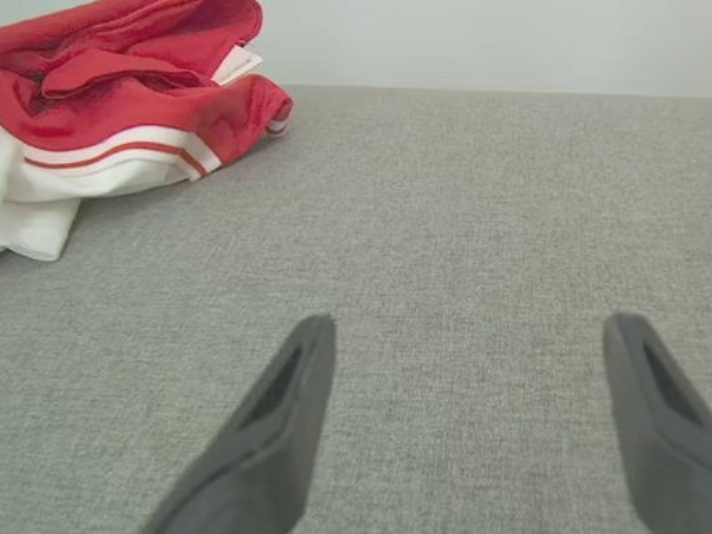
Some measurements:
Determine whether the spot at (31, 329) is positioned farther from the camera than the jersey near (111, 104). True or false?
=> False
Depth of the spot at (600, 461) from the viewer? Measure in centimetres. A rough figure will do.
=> 18 cm
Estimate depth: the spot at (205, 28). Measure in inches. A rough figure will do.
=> 15 in
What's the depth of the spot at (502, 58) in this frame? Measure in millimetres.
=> 591 mm
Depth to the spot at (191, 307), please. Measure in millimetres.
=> 261 mm
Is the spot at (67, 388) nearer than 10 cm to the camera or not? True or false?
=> False
